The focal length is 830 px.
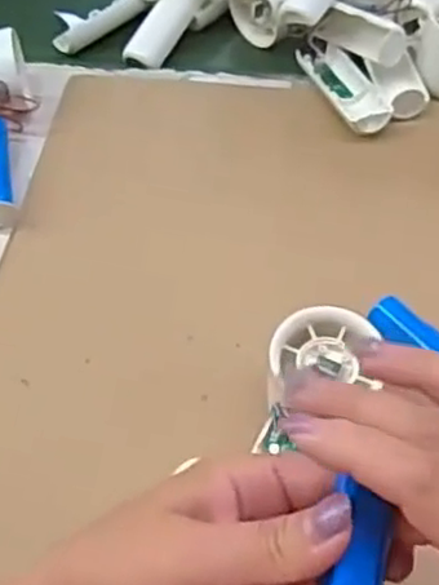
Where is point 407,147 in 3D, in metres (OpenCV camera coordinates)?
(0.127, -0.099, 0.557)

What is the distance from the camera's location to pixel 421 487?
252mm

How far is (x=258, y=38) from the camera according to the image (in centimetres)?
64.0

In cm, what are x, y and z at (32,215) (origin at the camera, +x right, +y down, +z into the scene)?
(-12.1, -5.1, 53.8)

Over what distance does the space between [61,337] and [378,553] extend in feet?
0.858

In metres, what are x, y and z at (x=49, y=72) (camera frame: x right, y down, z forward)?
(-0.130, -0.169, 0.630)

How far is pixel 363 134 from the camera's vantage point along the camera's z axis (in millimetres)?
557

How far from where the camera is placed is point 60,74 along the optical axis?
0.632m

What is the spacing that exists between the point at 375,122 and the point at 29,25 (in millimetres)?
385

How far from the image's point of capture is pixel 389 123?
564 mm

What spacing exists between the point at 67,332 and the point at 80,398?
1.70 inches

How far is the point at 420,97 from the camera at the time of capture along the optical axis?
560 millimetres

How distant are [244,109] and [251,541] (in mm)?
343

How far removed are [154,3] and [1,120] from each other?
0.566 ft

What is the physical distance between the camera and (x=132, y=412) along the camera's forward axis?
0.462 m

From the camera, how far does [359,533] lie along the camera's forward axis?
274mm

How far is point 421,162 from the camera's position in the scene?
55.3 centimetres
